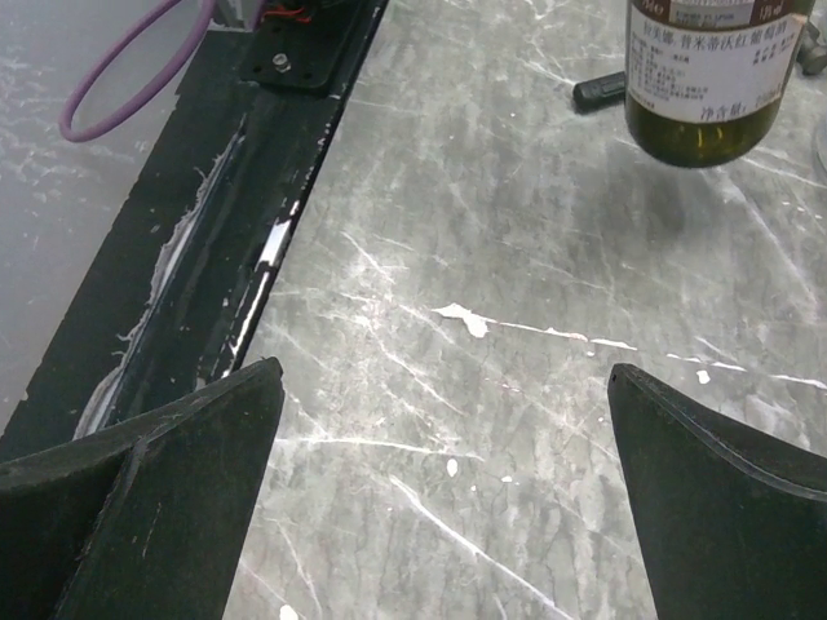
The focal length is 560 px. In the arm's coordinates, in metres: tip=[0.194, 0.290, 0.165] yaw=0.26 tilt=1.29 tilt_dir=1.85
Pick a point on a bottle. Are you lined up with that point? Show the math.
Bottle: pixel (710, 54)
Going straight down, the gripper lands at: (475, 465)
Error right in the image ≈ 0.104 m
Error up in the image ≈ 0.142 m
Image right, in the arm's axes = (cos(yaw), sin(yaw)) = (cos(0.26), sin(0.26)) = (0.966, 0.257)
Image up, in the arm's axes = (-sin(yaw), cos(yaw)) = (-0.257, 0.966)
Move = error right · image right + error up · image up = 0.104 · (0.966, 0.257) + 0.142 · (-0.257, 0.966) = (0.064, 0.164) m
New position = tip + move = (0.194, 0.290) + (0.064, 0.164) = (0.258, 0.454) m
Length of the move = √(0.064² + 0.164²) = 0.176 m
Lined up (within 0.02 m)? 0.176 ≥ 0.02, so no
